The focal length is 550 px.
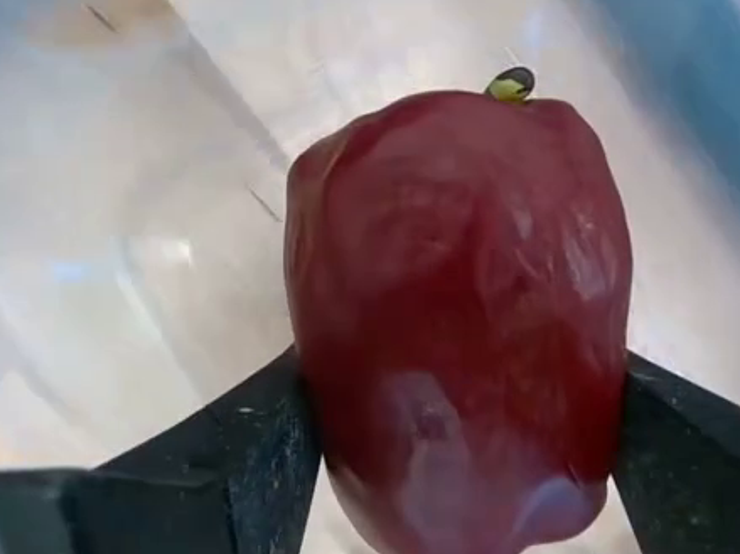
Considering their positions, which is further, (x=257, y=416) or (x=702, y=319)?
(x=702, y=319)

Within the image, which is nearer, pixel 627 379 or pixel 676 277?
pixel 627 379

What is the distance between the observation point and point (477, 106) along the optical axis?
83 mm

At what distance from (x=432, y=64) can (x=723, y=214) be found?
0.289 feet

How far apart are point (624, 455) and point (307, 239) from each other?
0.063 metres

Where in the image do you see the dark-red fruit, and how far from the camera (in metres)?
(454, 319), 0.076 metres

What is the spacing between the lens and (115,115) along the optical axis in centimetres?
15.1

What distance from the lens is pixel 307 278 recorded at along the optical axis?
86 millimetres

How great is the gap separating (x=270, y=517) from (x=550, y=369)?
0.144 feet

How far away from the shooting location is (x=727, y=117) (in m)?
0.138

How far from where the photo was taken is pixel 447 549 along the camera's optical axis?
0.085 meters

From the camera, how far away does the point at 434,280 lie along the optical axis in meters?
0.076

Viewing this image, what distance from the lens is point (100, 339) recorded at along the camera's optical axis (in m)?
0.153

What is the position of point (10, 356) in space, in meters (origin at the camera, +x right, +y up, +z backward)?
(-0.096, -0.021, -0.155)

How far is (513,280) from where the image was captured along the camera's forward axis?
7.6cm

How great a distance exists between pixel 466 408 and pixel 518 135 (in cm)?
4.1

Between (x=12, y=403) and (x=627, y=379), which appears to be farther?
(x=12, y=403)

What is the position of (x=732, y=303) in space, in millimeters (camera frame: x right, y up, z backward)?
(98, -7, -140)
